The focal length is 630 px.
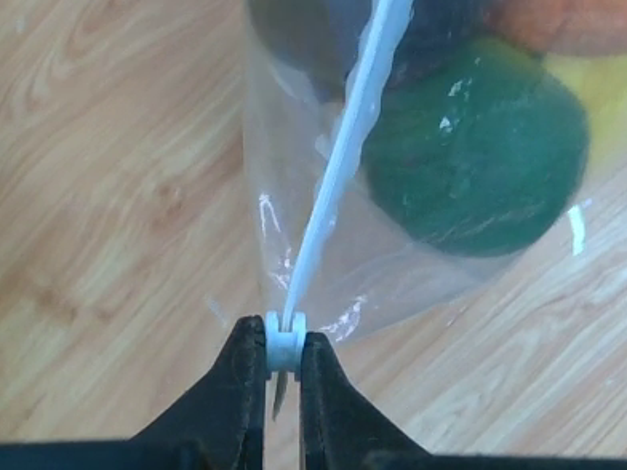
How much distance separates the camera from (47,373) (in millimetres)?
354

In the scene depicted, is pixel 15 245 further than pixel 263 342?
Yes

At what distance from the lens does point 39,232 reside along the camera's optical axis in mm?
355

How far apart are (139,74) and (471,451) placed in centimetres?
27.5

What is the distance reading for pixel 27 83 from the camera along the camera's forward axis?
356 mm

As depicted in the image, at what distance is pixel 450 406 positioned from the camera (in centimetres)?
33.3

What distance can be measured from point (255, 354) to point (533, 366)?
0.250 metres

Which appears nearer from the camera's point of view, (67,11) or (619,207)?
(619,207)

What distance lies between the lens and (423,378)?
1.097 ft

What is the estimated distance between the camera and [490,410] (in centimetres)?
33.1

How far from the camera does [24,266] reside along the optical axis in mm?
356

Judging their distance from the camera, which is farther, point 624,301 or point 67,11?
point 67,11

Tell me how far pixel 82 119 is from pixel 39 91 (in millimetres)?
31

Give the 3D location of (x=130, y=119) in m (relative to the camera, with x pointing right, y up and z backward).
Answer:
(-0.103, 0.065, -0.350)

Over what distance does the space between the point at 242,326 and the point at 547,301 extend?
0.772 ft

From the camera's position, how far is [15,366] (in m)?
0.356

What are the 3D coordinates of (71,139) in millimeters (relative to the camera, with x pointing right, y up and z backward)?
(-139, 54, -353)
